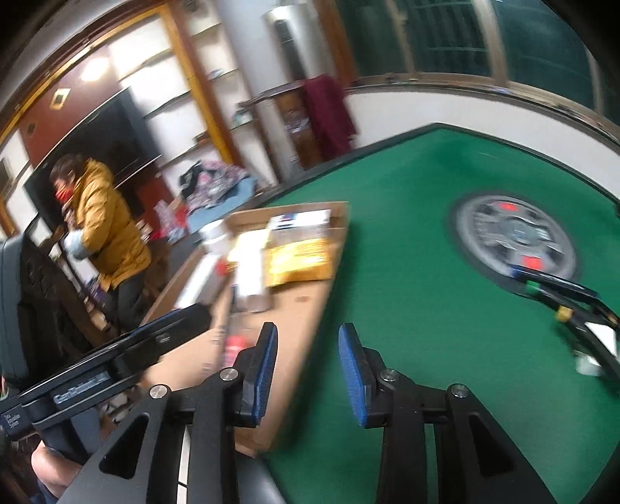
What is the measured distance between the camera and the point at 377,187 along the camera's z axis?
0.40m

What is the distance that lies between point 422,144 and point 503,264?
0.45 m

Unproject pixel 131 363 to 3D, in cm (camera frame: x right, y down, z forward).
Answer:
(-8.2, 4.5, 8.4)

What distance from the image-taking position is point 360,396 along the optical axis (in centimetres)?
7.0

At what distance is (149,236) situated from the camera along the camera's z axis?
5.711 feet

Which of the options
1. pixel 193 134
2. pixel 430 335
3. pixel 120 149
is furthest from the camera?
pixel 193 134

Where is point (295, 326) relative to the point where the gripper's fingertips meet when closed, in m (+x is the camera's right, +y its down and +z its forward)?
(-0.012, 0.021, 0.103)

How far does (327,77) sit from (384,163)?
0.80 m

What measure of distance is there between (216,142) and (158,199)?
2.206ft

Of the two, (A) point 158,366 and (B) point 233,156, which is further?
(B) point 233,156

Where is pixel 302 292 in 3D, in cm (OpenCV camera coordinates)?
(-0.4, 2.6, 26.3)

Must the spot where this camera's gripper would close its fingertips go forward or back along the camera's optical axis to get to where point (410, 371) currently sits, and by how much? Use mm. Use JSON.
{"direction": "forward", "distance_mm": 44}

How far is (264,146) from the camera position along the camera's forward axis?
3.512 ft

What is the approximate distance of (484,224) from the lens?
10.13 inches

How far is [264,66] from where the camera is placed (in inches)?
54.31

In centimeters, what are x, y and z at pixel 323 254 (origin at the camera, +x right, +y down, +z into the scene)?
(1.9, -1.5, 26.0)

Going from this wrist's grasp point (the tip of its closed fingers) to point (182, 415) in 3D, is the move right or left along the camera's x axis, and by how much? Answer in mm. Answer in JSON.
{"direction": "left", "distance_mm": 42}

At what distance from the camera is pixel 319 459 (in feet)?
0.46

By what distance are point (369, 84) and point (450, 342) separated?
1.99 metres

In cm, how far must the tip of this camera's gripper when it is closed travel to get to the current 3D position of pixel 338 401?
9.0

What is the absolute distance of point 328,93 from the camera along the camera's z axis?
92.0 centimetres

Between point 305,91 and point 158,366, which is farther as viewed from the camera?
point 305,91

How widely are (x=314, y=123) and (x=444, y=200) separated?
970mm

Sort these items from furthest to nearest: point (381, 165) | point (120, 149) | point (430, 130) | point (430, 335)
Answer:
point (120, 149)
point (430, 130)
point (381, 165)
point (430, 335)

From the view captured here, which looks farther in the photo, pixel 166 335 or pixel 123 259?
pixel 123 259

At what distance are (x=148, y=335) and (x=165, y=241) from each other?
1543 millimetres

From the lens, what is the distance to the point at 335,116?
3.246 ft
